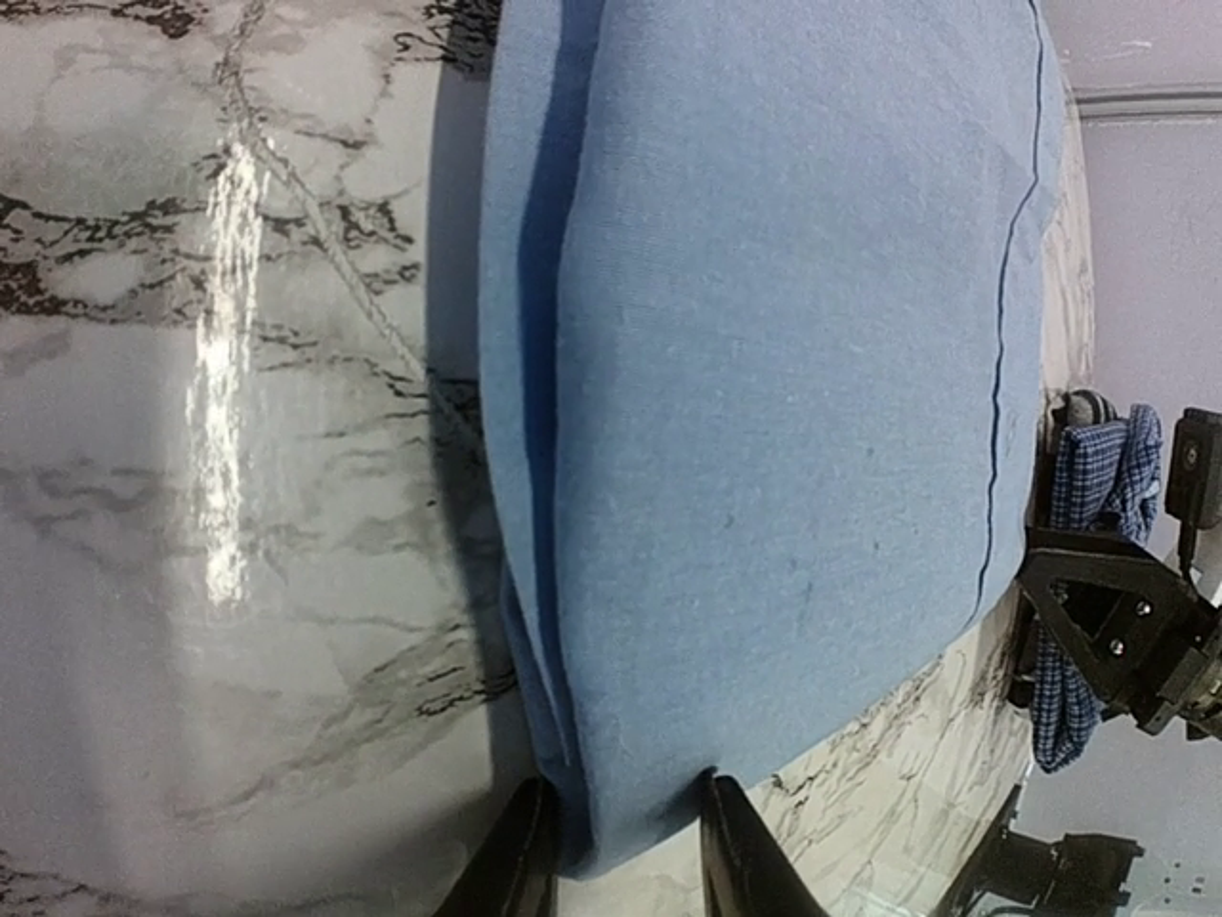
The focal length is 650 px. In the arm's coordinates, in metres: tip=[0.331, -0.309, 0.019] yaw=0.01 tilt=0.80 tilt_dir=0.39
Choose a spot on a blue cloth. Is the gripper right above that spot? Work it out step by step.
Blue cloth: pixel (760, 295)
Going straight down, the gripper lands at: (629, 806)
Error right in the picture ≈ 0.020 m
Error up in the picture ≈ 0.078 m
Picture right, in the arm's axes = (cos(yaw), sin(yaw)) = (cos(0.01), sin(0.01)) = (1.000, 0.010)
Picture up, in the arm's axes = (-sin(yaw), cos(yaw)) = (-0.010, 1.000)
Move = error right · picture right + error up · picture up = 0.020 · (1.000, 0.010) + 0.078 · (-0.010, 1.000) = (0.019, 0.078) m
Goal = tip + move = (0.331, -0.309) + (0.019, 0.078) = (0.350, -0.231) m
Distance to move = √(0.019² + 0.078²) = 0.080 m
Lined up (within 0.02 m)? 0.080 ≥ 0.02, so no
